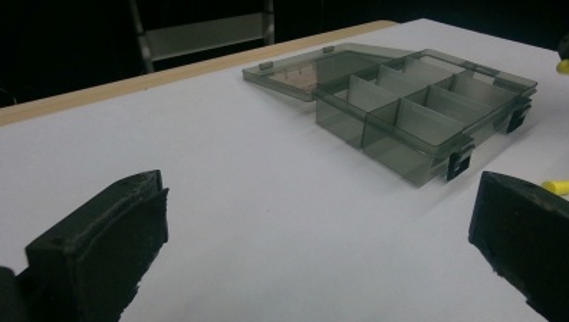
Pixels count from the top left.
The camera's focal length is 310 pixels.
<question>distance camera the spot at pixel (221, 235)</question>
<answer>0.216m</answer>
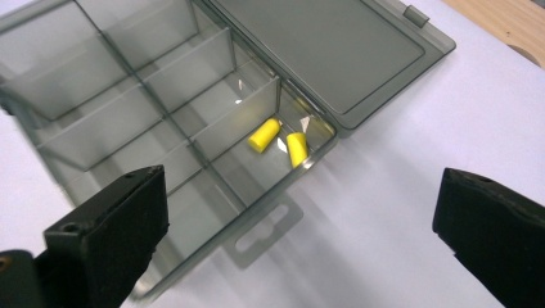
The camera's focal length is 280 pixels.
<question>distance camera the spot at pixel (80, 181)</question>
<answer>0.181m</answer>
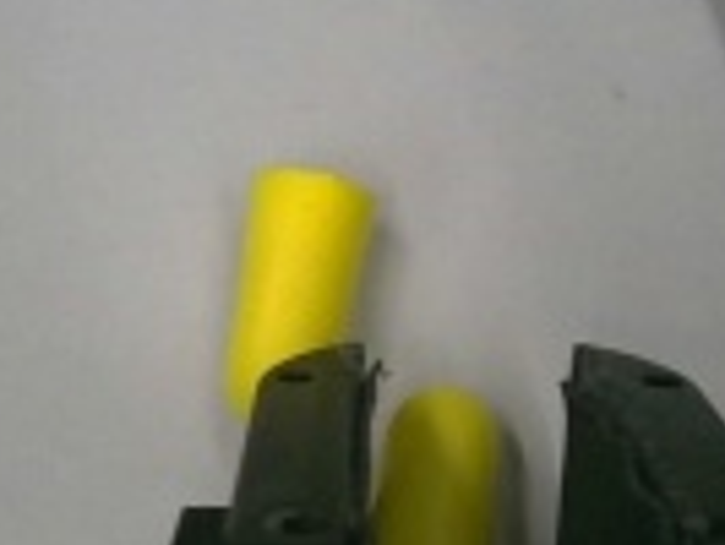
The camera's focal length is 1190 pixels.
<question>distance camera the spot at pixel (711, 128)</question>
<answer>0.124m</answer>
